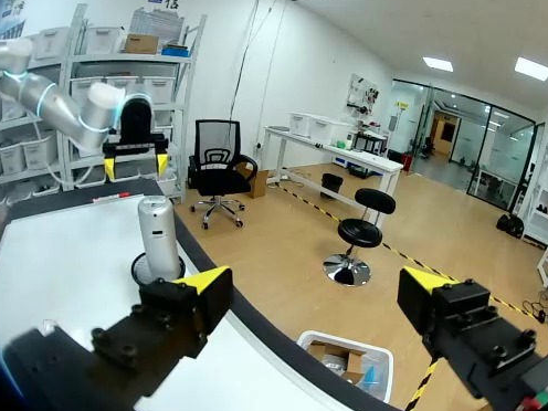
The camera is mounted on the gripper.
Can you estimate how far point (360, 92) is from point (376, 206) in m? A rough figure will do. 3.8 metres.
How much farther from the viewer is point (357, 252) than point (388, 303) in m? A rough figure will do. 0.6 metres.
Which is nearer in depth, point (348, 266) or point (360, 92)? Point (348, 266).
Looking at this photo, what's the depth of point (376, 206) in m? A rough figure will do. 1.6 metres.
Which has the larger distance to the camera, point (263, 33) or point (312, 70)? Point (312, 70).
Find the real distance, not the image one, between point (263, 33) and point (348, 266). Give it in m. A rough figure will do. 2.9 metres.
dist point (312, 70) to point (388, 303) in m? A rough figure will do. 3.4 metres.
